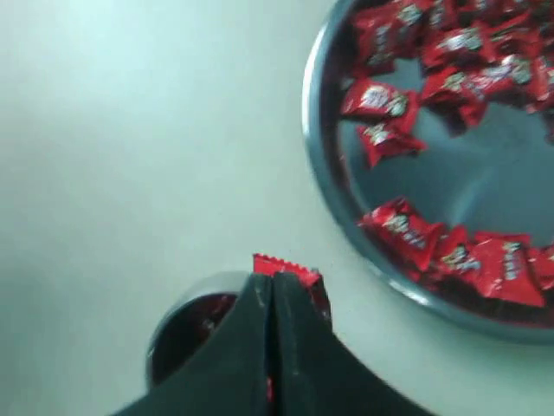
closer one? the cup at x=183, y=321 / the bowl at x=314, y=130 the cup
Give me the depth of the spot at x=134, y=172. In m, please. 0.273 m
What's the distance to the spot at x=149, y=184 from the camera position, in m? 0.272 m
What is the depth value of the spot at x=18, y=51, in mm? 284 mm
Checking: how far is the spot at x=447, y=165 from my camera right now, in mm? 266 mm
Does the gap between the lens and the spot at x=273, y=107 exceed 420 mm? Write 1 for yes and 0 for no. 0
